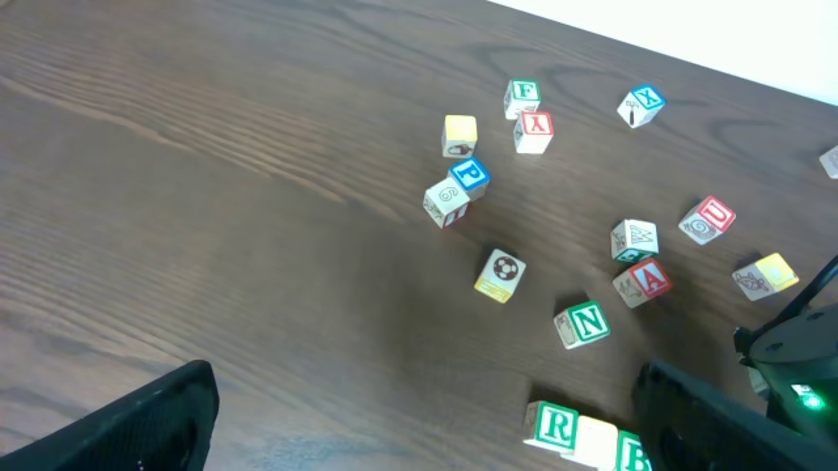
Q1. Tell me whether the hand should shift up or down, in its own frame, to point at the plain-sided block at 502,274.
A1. down

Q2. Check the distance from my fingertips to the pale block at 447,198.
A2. 11.6 inches

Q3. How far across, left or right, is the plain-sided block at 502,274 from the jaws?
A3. 2.6 inches to the right

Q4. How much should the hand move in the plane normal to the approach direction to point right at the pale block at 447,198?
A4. 0.9 inches to the right, 2.6 inches down

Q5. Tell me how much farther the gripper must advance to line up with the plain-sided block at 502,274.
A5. 9.2 inches

